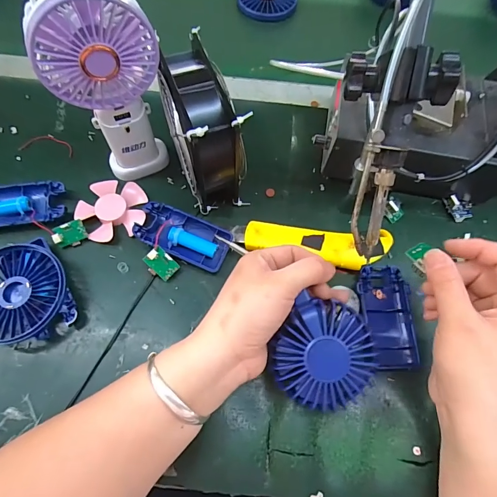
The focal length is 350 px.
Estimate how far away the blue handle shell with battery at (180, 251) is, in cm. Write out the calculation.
Endpoints: (134, 225), (222, 263)
Physical size: about 9.6 cm
Size in pixels = sqrt((222 - 134)^2 + (263 - 225)^2) = 96 px
Depth = focal length * physical size / size in pixels = 350 * 9.6 / 96 = 35.0 cm
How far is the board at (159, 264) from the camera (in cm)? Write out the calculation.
Endpoints: (148, 253), (173, 275)
Physical size: about 3.3 cm
Size in pixels = sqrt((173 - 148)^2 + (275 - 253)^2) = 33 px
Depth = focal length * physical size / size in pixels = 350 * 3.3 / 33 = 35.0 cm
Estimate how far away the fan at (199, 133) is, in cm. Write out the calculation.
Endpoints: (190, 32), (247, 205)
Physical size: about 17.6 cm
Size in pixels = sqrt((247 - 190)^2 + (205 - 32)^2) = 182 px
Depth = focal length * physical size / size in pixels = 350 * 17.6 / 182 = 33.8 cm
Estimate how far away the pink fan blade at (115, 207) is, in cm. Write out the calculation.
Endpoints: (73, 213), (145, 213)
Physical size: about 7.5 cm
Size in pixels = 145 - 73 = 72 px
Depth = focal length * physical size / size in pixels = 350 * 7.5 / 72 = 36.5 cm
